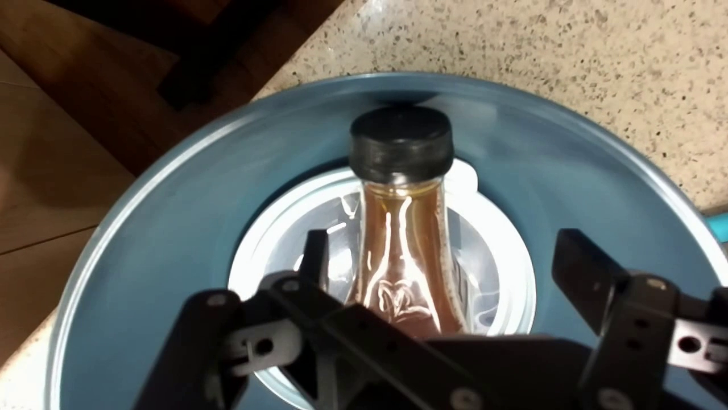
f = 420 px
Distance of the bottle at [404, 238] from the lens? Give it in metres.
It's 0.171 m away.
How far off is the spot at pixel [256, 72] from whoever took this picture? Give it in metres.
1.078 m, roughly.
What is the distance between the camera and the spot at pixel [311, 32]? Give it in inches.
About 41.5 in.
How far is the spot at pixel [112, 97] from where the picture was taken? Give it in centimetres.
Roughly 109.5 cm.
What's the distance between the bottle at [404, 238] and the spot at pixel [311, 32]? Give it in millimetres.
Best guess: 1006 mm.
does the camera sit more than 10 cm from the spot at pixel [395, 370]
No.
